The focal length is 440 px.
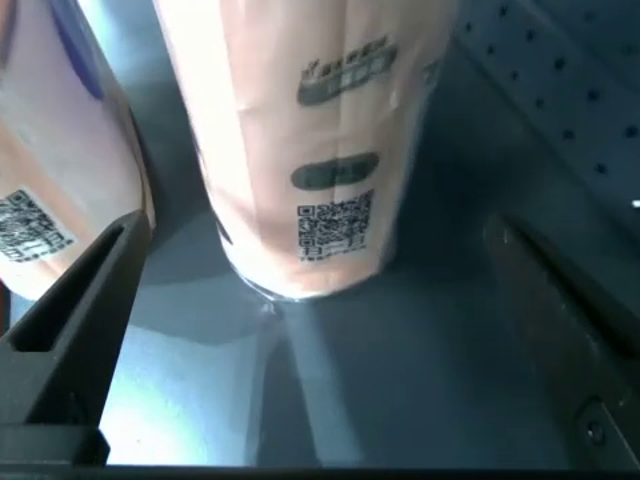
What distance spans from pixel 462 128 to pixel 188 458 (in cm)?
20.9

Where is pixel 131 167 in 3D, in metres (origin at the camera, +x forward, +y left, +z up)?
(0.195, 0.088, 0.034)

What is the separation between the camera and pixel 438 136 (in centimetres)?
24.5

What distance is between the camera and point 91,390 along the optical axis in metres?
0.083

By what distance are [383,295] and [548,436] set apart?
0.079 meters

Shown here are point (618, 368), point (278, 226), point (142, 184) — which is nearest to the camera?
point (618, 368)

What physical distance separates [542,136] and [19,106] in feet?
0.783

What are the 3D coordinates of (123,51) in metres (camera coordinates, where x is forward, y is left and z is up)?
(0.288, 0.136, 0.130)

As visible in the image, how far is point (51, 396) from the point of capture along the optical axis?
0.068m

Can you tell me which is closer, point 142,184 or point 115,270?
point 115,270

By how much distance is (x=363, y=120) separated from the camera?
0.384 ft

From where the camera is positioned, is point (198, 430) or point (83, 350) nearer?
point (83, 350)

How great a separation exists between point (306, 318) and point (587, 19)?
180 mm

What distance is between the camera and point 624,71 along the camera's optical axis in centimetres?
19.3

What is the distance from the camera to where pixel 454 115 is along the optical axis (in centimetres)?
25.1

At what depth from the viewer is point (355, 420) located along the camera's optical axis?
0.167 metres

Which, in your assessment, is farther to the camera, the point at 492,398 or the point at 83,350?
the point at 492,398

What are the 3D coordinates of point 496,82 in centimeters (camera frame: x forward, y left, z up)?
(26.0, -10.1, 9.1)

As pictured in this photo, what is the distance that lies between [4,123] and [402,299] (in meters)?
0.160

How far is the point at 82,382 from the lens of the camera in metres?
0.079

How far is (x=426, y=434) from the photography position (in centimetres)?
16.6

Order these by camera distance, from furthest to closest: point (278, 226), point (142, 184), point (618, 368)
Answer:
point (142, 184)
point (278, 226)
point (618, 368)
